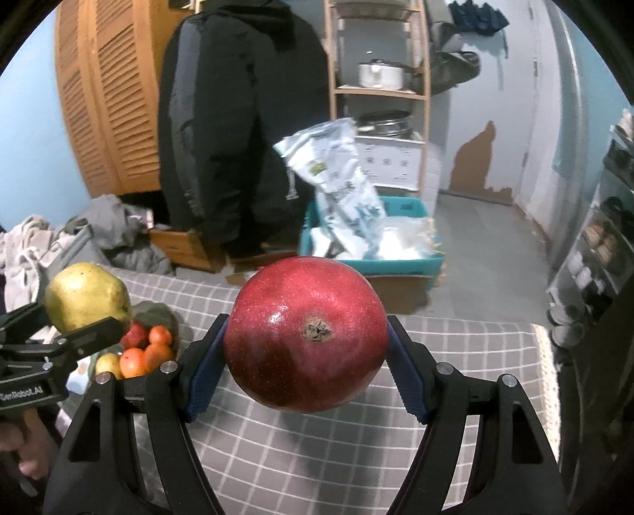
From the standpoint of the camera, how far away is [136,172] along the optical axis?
2.445 ft

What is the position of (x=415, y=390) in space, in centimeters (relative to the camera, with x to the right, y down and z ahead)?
(3.7, 4.6, 6.9)

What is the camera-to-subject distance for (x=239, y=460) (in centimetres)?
23.6

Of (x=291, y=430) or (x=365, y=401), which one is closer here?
(x=291, y=430)

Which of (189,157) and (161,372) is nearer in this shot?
(161,372)

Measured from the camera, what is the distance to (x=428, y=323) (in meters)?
0.364

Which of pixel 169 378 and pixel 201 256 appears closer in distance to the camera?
pixel 169 378

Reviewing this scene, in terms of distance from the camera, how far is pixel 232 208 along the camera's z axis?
645 mm

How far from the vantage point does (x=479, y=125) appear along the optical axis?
1076 mm

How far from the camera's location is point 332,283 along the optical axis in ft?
0.308

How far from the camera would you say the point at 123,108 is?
0.563m

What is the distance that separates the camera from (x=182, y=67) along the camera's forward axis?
44.5 centimetres

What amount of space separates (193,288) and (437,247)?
1.779 ft

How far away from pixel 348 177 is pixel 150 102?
2.209 ft

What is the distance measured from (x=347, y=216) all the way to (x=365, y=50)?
724 mm

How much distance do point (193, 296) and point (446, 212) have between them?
1408 millimetres

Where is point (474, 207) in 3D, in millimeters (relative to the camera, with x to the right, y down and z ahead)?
(1117, -326, 1323)

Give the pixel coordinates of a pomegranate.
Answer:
(305, 333)
